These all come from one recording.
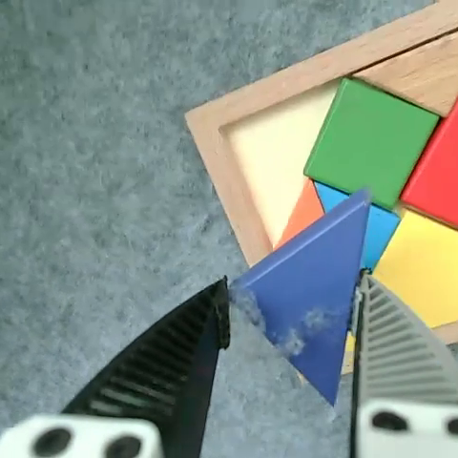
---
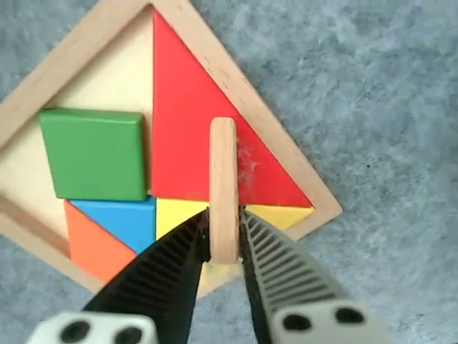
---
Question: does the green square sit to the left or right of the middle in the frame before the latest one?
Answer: right

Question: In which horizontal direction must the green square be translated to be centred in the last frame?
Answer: right

